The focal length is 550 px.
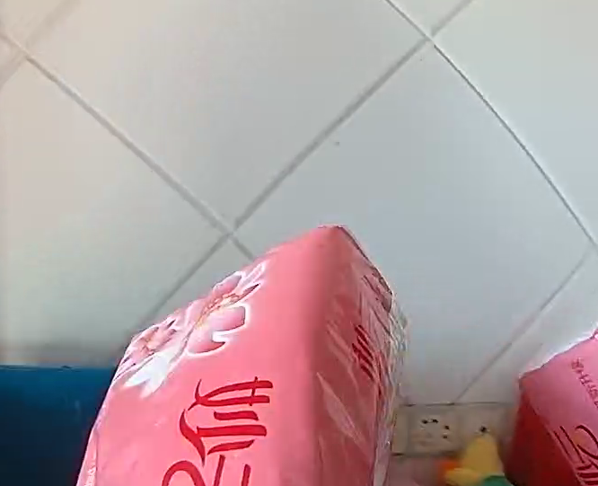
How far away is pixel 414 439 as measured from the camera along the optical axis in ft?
2.660

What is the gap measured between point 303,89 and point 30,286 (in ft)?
1.571

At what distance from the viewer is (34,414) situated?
57.9 centimetres

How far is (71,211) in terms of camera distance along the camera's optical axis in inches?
28.70

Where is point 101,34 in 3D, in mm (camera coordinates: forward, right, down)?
(721, -266, -310)

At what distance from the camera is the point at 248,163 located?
2.510 feet

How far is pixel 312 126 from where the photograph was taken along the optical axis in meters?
0.774

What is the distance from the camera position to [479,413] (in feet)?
2.689

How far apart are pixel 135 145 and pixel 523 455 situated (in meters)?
0.715

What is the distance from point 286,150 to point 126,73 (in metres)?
0.250

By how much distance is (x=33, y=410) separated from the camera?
57.9cm

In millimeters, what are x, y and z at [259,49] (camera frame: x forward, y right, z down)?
(756, -48, -277)

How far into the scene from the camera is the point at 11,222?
2.347 feet

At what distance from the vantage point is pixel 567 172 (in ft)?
2.682

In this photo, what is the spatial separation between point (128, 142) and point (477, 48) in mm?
535

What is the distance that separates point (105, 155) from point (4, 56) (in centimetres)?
22.6

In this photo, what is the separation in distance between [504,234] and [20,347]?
745mm

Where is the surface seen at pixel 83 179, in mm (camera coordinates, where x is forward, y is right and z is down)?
(729, -295, -97)
